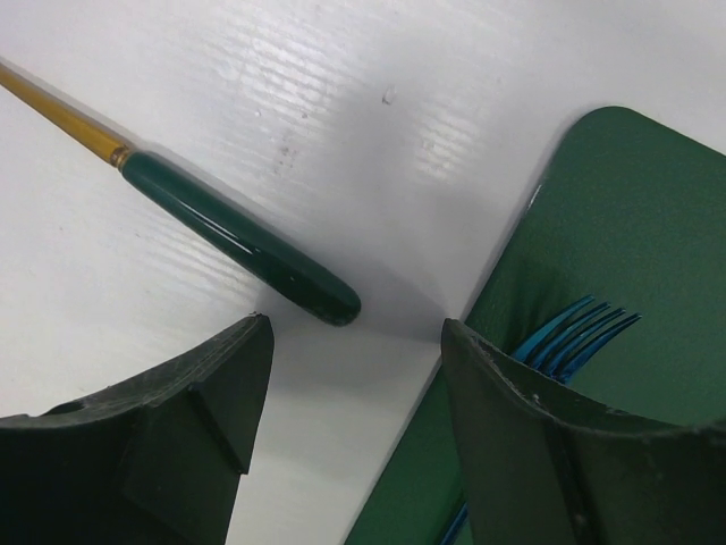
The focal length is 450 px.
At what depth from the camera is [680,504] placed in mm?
39

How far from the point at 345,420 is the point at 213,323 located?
59 millimetres

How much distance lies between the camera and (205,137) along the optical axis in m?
0.132

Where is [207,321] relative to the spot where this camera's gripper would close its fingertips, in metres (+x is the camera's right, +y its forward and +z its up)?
(-0.050, 0.001, 0.001)

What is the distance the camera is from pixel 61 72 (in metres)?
0.127

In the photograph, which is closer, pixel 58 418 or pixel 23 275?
pixel 58 418

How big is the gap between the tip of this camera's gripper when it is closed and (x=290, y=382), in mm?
32

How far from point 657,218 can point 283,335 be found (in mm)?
126

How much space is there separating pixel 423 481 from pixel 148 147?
152 millimetres

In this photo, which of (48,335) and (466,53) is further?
(48,335)

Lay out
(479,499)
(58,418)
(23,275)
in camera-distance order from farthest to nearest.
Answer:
(23,275)
(479,499)
(58,418)

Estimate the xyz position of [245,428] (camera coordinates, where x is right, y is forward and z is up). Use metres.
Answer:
(-0.033, 0.120, -0.041)

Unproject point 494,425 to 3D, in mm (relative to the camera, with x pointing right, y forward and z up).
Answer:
(24, 84, -28)

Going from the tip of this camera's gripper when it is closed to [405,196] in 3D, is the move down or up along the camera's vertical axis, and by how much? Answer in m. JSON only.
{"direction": "up", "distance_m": 0.041}

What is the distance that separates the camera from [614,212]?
136 millimetres

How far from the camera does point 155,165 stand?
12.8 cm

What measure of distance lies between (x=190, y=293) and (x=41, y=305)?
0.173ft

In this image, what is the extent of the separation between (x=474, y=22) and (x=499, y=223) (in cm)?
5.7

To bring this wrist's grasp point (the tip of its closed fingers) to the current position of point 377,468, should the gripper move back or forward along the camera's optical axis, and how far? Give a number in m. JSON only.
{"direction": "forward", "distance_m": 0.020}

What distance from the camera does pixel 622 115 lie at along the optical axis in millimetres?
127

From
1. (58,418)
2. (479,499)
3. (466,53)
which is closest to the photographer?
(58,418)

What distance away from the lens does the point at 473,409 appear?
100 millimetres

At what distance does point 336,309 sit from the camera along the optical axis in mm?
140

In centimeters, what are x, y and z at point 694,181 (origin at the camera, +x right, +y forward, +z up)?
(9.9, 13.3, 2.9)

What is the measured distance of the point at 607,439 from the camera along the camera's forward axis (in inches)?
1.73

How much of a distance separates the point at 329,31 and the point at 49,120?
0.088 metres

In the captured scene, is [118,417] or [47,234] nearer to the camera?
[118,417]
